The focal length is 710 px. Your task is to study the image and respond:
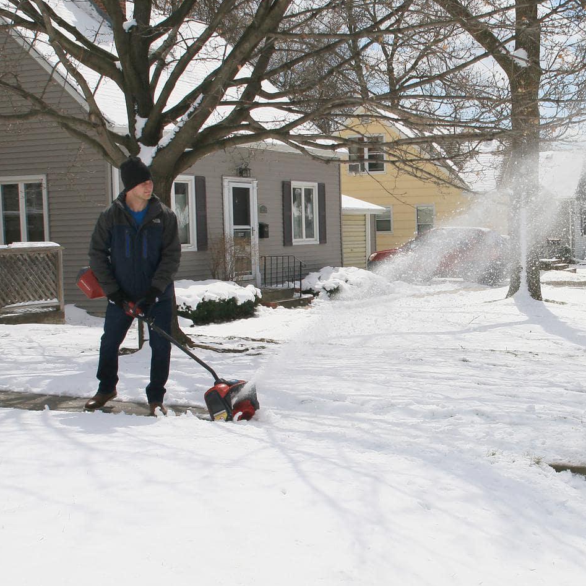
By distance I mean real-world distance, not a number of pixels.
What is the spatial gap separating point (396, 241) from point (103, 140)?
71.3ft

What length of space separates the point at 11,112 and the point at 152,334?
438 inches

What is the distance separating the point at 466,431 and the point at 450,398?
885 mm

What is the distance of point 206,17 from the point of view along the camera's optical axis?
10.00 metres

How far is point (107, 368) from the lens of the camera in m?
5.11

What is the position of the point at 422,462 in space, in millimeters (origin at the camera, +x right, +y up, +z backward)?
(707, -922, -3861)

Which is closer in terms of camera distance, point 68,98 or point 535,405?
point 535,405

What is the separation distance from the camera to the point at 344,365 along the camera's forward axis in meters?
7.07

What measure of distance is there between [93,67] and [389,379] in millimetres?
5163

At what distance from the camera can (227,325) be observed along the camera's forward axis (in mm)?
13107

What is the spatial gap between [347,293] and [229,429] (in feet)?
45.0

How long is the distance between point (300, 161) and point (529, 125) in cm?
1141

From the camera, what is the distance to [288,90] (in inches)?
312

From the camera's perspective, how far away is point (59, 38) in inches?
295

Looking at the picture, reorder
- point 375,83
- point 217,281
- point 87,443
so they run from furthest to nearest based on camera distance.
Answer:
1. point 217,281
2. point 375,83
3. point 87,443

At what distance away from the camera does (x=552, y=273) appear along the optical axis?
2536 centimetres

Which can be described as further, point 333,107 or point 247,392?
point 333,107

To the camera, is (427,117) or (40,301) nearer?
(427,117)

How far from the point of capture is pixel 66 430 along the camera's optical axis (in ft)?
13.7

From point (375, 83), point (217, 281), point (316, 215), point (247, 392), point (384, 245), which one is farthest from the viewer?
point (384, 245)

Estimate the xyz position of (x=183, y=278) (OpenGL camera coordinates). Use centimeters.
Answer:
(-240, 31, -1550)

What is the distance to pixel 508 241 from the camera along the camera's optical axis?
16950 mm

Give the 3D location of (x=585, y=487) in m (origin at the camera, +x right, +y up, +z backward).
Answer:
(1.56, -1.04, -3.79)
